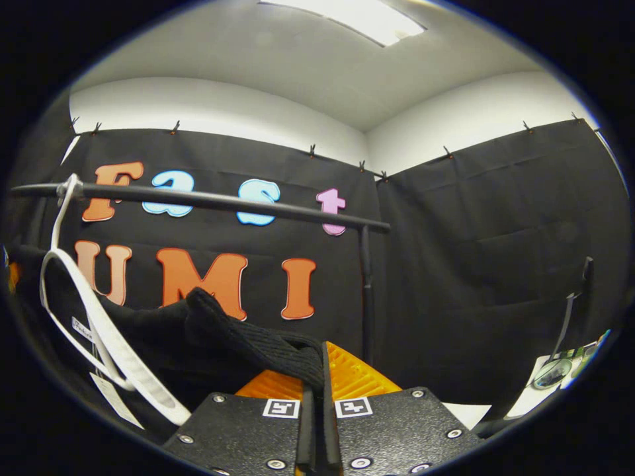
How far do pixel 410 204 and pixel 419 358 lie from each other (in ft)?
3.50

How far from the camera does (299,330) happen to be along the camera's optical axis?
0.87 meters

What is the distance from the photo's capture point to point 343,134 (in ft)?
8.17

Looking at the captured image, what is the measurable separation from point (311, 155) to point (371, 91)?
158.7cm

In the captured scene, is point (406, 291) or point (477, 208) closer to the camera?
point (477, 208)

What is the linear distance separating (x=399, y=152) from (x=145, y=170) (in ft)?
7.45

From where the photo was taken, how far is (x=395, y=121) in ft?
7.02

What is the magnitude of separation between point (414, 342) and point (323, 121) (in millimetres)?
2761

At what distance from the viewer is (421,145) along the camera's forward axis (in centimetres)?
177.0

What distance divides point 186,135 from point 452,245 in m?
1.54

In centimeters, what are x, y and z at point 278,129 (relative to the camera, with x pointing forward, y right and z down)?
(195.0, -41.1, -131.8)

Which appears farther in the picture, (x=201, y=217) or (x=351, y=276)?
(x=351, y=276)

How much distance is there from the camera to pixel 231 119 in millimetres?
1645

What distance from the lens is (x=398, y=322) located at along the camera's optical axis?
1096 millimetres

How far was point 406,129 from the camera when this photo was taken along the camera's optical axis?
1.96 m

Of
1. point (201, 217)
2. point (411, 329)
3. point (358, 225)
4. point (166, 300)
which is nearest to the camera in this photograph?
point (358, 225)

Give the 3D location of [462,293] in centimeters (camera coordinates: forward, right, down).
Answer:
(84.0, 72.2, 30.5)

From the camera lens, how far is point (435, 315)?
0.92m

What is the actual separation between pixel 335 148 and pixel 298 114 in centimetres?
66.5

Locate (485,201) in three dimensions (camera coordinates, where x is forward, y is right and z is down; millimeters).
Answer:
(824, 867, -218)

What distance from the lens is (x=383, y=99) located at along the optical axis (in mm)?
1899

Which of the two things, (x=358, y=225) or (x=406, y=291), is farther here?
(x=406, y=291)

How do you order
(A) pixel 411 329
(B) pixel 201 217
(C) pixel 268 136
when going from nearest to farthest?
(B) pixel 201 217
(A) pixel 411 329
(C) pixel 268 136
